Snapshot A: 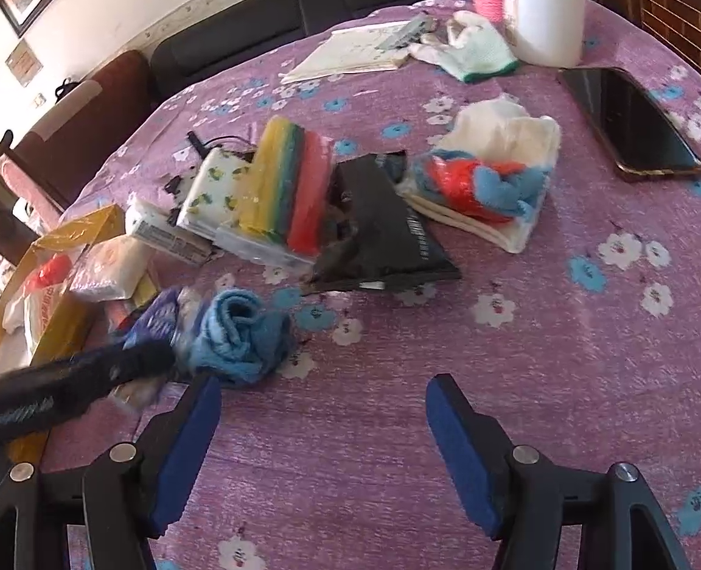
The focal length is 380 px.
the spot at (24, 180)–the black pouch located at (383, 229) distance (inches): 62
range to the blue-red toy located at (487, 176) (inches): 7
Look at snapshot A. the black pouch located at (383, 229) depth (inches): 7
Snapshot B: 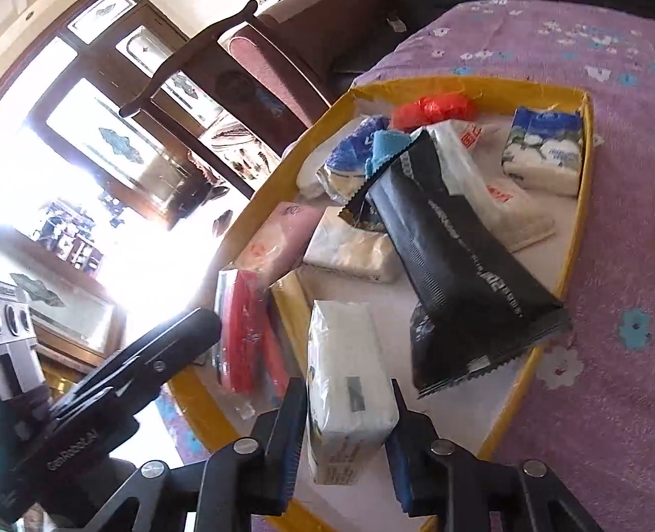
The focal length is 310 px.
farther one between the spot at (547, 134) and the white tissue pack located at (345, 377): spot at (547, 134)
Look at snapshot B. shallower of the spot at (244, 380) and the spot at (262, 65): spot at (244, 380)
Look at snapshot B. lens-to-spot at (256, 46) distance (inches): 39
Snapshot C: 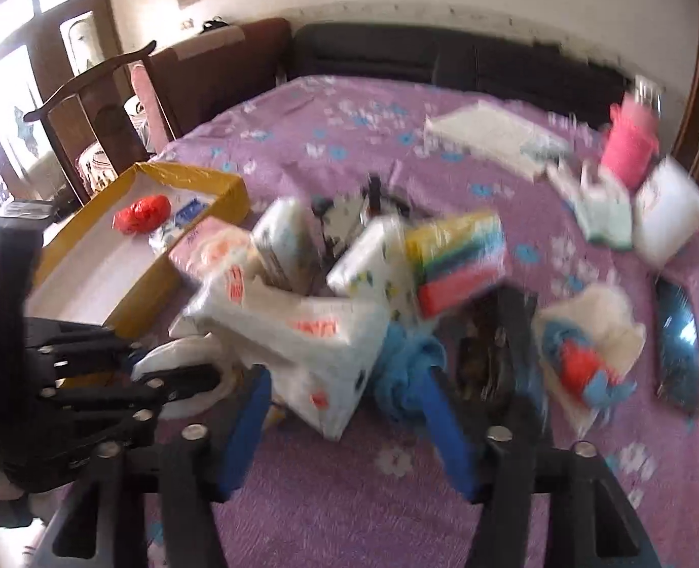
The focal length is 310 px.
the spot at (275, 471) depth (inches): 6
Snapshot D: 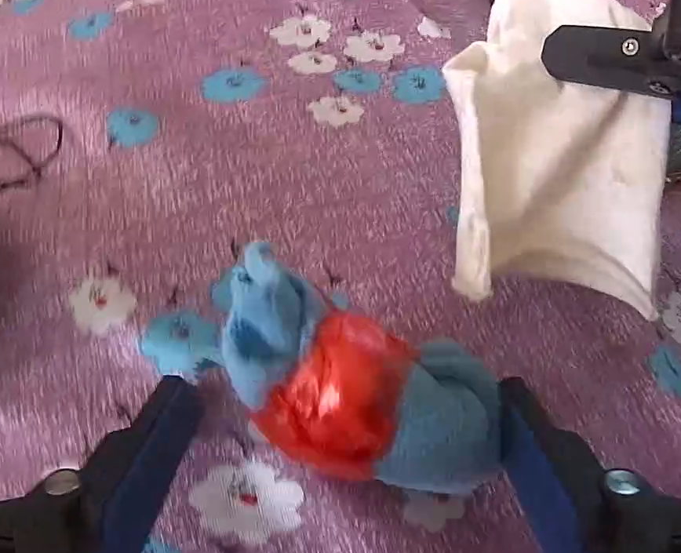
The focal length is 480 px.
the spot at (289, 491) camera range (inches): 4
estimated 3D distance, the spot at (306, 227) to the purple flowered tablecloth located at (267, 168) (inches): 1
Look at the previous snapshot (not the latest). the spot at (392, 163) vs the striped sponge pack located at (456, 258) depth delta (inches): 7
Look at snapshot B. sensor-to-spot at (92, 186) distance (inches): 89
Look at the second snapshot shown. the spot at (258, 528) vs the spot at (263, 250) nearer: spot at (258, 528)
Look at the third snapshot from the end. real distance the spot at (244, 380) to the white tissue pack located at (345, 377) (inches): 5
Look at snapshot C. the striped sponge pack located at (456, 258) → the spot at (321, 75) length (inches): 63
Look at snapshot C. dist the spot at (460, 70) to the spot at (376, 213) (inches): 53
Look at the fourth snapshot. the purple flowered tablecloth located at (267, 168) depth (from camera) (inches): 6
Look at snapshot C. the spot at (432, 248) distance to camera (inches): 7
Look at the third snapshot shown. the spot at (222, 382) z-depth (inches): 7
